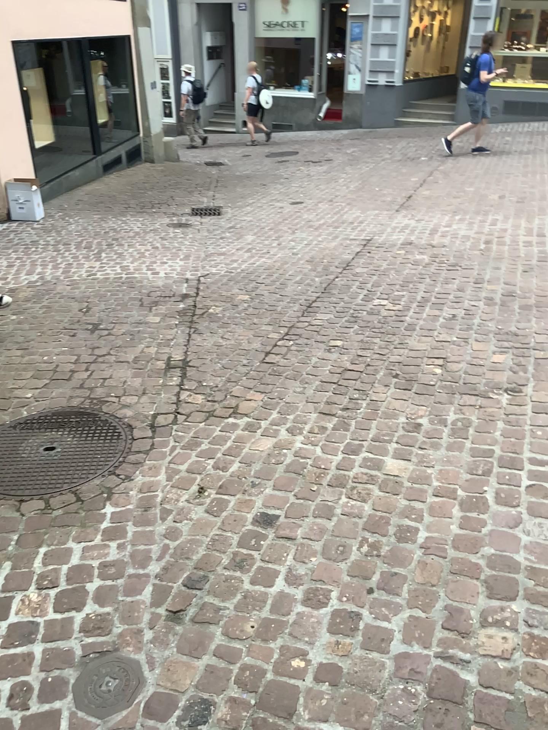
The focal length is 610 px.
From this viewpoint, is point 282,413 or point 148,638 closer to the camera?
point 148,638

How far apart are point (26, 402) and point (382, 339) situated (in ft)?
6.76

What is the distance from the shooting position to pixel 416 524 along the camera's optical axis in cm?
217

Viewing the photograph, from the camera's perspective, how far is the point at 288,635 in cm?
180

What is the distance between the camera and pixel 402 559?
2.03m

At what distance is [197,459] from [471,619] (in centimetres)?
134

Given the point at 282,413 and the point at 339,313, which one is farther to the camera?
the point at 339,313

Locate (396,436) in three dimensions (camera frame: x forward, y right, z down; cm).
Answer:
(269, 55, 35)

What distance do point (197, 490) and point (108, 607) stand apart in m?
0.64

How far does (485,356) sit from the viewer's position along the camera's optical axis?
333 cm

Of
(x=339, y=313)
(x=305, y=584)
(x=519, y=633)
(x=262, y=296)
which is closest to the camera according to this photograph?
(x=519, y=633)

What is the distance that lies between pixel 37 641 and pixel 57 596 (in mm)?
176

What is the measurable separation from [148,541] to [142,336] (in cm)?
199

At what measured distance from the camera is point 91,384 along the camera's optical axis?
3385 millimetres

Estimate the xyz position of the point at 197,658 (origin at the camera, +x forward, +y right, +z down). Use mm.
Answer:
(1767, -221, 880)

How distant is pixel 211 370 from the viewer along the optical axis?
351cm

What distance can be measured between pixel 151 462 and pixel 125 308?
6.68ft

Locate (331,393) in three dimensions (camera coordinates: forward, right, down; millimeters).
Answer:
(3123, 300, 188)

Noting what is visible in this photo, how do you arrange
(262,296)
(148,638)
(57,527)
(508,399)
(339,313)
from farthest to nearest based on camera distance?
(262,296)
(339,313)
(508,399)
(57,527)
(148,638)

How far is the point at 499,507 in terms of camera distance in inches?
86.1

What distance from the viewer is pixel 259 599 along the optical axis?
1941mm

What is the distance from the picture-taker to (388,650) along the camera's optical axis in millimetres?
1716
